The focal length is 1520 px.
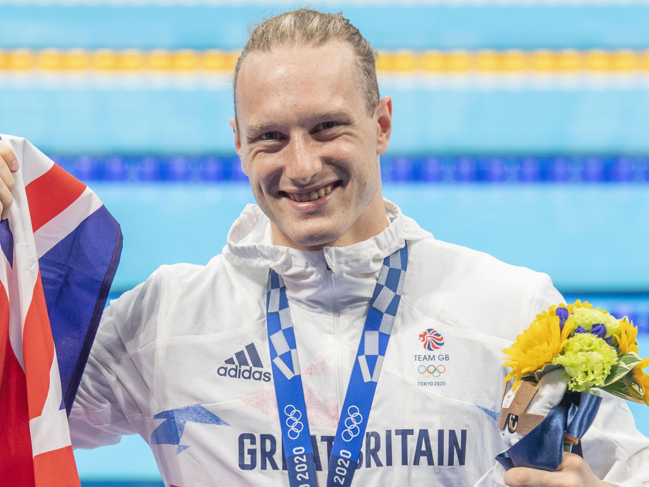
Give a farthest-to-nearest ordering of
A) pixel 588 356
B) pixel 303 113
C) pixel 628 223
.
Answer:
pixel 628 223, pixel 303 113, pixel 588 356

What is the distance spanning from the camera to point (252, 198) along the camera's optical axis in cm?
746

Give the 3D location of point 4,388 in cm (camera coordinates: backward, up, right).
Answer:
(-299, -29, -63)

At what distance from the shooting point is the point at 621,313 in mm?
7308

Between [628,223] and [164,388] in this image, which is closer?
[164,388]

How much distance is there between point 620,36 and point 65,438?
5.50 m

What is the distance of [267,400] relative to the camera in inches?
127

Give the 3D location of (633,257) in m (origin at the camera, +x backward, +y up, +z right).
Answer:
(-7.18, -0.07, 1.45)

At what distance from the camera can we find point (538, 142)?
7.56 meters

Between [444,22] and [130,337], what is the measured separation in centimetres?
491

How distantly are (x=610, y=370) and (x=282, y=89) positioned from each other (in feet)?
3.16

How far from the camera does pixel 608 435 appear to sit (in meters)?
2.99

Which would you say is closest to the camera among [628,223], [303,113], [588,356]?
[588,356]

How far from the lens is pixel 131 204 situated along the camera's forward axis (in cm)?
765

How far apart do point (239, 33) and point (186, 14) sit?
32 centimetres

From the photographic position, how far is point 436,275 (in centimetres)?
345

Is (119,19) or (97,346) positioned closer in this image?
(97,346)

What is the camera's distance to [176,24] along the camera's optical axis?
8131 mm

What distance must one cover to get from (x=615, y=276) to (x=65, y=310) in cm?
436

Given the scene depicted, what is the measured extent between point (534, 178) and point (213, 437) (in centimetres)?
469

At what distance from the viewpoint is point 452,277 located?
11.3 feet

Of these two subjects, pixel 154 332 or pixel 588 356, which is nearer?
pixel 588 356

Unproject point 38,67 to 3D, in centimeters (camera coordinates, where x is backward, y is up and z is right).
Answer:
(-800, 92, -150)
